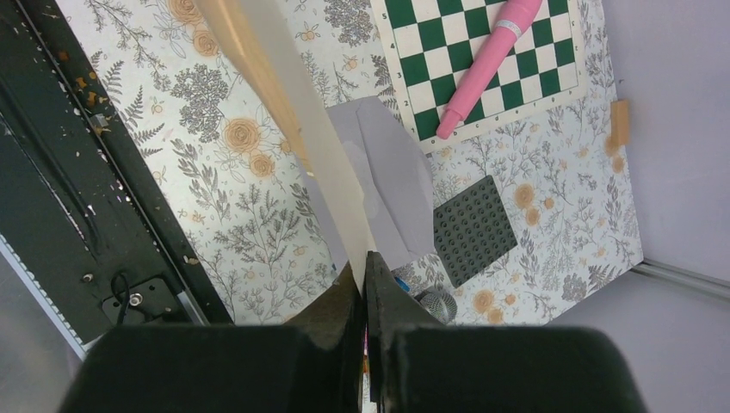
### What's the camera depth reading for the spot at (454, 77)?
517 millimeters

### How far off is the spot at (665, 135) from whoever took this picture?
594 millimeters

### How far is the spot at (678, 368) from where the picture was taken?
535 millimeters

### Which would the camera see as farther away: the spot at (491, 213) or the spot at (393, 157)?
the spot at (491, 213)

